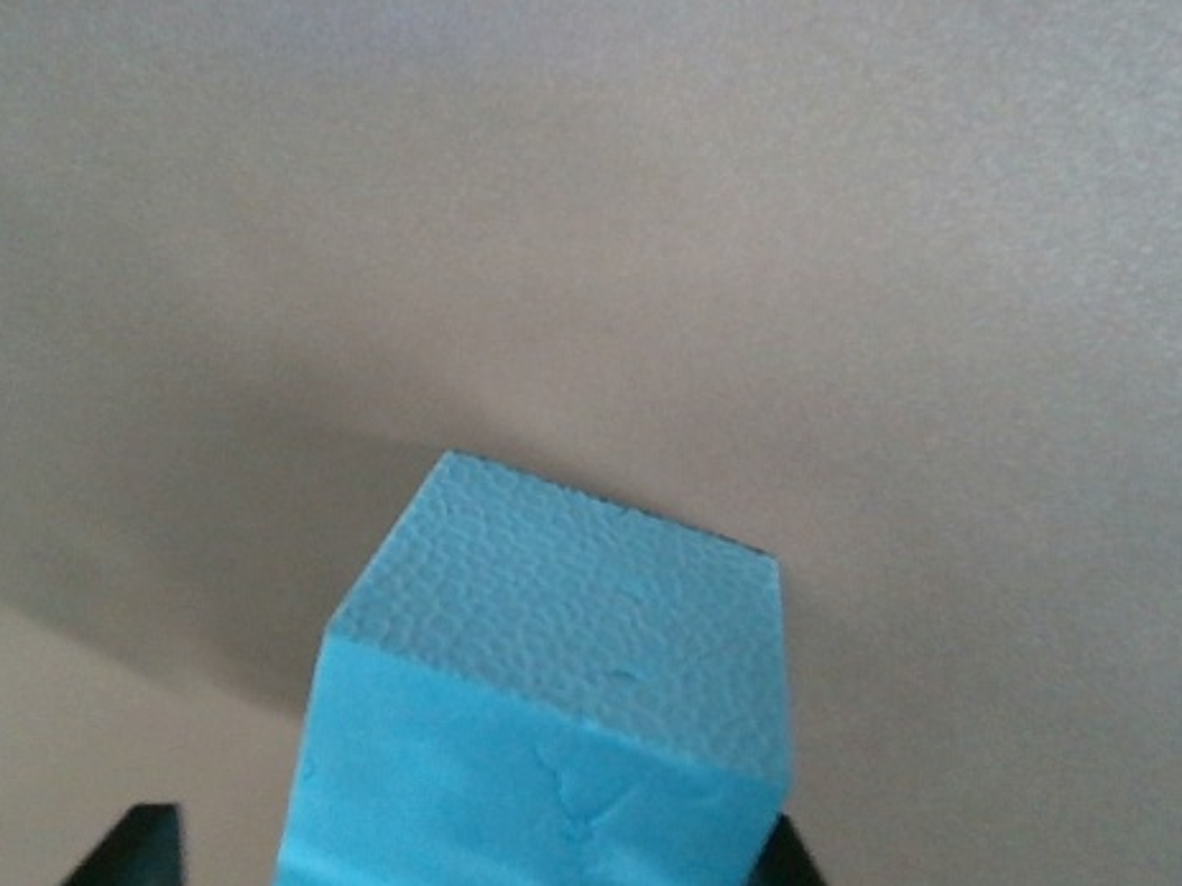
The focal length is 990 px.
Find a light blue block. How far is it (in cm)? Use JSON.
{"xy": [542, 782], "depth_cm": 12.1}
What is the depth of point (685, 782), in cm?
11.7
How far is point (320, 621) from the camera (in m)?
0.187
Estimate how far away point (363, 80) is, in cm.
14.6
